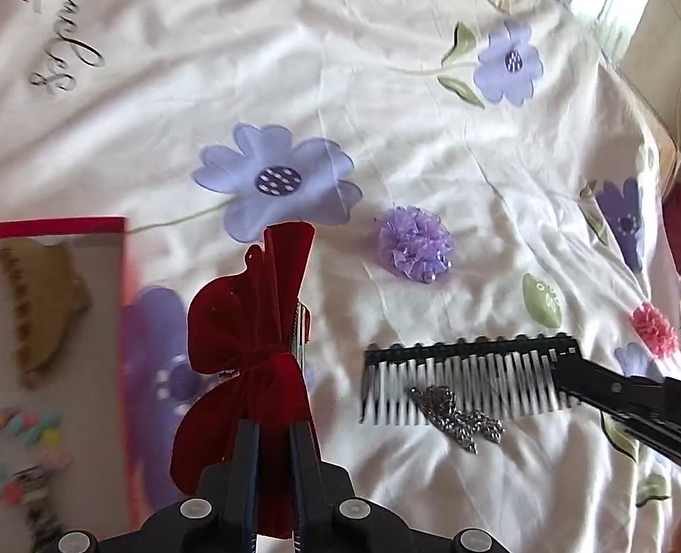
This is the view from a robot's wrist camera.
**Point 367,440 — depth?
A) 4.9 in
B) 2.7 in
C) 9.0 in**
C) 9.0 in

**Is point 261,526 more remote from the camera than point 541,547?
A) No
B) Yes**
A) No

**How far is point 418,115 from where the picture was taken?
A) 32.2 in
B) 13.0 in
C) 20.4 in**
C) 20.4 in

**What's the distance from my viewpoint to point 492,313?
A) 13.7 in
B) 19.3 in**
A) 13.7 in

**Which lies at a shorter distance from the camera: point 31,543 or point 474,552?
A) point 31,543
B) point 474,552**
B) point 474,552

